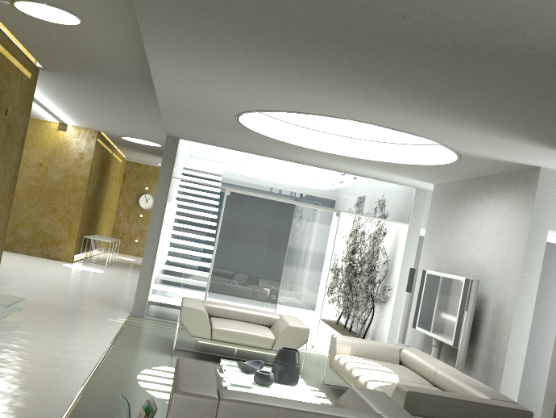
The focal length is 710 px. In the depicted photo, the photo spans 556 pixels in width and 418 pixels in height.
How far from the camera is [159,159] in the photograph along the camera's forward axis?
22.5 metres

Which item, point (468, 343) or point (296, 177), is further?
point (296, 177)

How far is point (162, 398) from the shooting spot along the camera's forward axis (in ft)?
19.5

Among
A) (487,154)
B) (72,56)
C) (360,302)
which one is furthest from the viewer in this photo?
(360,302)

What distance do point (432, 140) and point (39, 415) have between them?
4.24 meters

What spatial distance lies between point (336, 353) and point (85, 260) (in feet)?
42.0

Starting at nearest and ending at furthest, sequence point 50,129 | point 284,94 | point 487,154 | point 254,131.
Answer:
point 284,94
point 487,154
point 254,131
point 50,129

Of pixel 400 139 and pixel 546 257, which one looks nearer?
pixel 546 257

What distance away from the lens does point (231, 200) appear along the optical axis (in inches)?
422

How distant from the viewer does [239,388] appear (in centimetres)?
595

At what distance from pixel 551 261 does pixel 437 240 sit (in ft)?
8.05

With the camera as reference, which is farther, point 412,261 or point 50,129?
point 50,129

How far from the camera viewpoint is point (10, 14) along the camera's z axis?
769cm

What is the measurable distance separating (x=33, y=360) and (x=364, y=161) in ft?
15.9

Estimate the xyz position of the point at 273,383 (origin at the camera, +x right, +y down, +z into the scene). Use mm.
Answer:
(-40, 1575, 6418)

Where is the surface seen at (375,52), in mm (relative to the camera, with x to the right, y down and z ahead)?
(588, -948, 4343)

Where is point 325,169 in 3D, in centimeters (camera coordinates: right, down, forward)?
(72, -61, 1094)

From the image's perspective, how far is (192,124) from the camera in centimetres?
898

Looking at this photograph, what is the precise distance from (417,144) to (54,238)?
11.4m

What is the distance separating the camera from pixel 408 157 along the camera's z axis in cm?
871

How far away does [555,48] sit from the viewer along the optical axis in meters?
3.67

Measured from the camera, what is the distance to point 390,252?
1178cm

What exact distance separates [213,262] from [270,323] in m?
2.16
